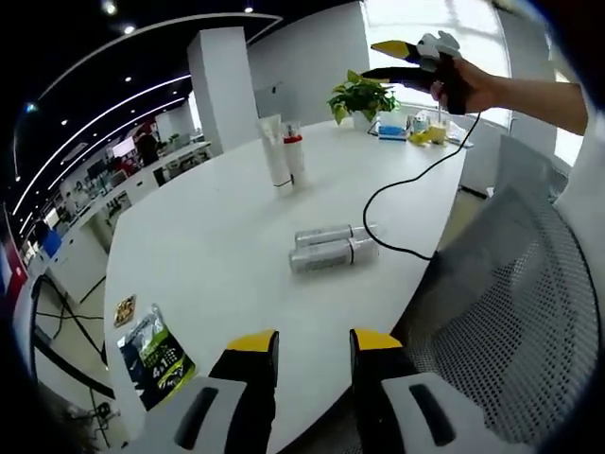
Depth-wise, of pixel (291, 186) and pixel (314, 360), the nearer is pixel (314, 360).
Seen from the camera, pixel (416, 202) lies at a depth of 14.8 inches.
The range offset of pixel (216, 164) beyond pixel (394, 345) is 30.9 inches.
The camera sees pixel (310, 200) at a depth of 16.8 inches.
